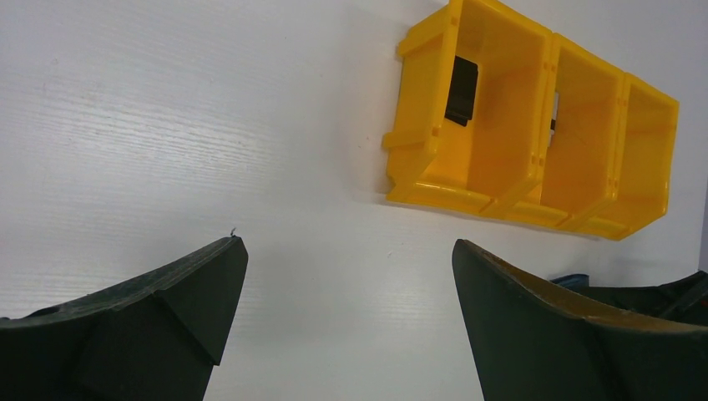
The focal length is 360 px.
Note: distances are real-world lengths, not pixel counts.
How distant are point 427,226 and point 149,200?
0.247m

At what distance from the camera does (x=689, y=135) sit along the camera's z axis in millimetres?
615

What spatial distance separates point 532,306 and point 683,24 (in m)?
0.782

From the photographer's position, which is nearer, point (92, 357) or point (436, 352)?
point (92, 357)

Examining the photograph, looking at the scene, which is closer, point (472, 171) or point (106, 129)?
point (106, 129)

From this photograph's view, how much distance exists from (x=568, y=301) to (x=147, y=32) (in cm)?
29.8

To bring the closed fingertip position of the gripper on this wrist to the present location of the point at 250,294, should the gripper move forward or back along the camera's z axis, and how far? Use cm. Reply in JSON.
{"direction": "forward", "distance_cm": 14.2}

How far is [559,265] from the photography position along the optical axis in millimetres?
468

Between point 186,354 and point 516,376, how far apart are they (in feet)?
0.289

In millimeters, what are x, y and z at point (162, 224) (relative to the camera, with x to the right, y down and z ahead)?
(-143, 14, 262)

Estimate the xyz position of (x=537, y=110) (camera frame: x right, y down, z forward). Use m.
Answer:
(0.162, -0.086, 0.327)

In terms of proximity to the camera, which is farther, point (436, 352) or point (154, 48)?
point (436, 352)

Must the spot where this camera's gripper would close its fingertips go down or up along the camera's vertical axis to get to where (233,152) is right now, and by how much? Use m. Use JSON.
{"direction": "up", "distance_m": 0.057}

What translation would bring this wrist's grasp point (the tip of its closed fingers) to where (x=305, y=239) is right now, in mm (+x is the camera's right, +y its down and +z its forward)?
(-41, 13, 161)

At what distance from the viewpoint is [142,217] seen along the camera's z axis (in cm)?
25.6

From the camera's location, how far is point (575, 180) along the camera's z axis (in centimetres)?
40.8

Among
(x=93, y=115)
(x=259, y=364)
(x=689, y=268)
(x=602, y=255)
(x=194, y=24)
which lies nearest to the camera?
(x=93, y=115)

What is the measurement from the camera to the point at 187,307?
10.1cm

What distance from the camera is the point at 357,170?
1.087 ft

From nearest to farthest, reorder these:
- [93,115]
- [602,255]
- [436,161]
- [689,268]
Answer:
[93,115] < [436,161] < [602,255] < [689,268]

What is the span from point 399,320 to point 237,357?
0.507ft

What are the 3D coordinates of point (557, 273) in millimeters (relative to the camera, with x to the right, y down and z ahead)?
(257, 89, 466)

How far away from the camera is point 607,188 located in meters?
0.377

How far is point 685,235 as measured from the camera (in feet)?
2.029

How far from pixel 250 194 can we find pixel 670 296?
1.424ft

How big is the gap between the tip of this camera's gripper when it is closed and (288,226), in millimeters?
164

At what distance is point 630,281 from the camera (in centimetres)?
54.5
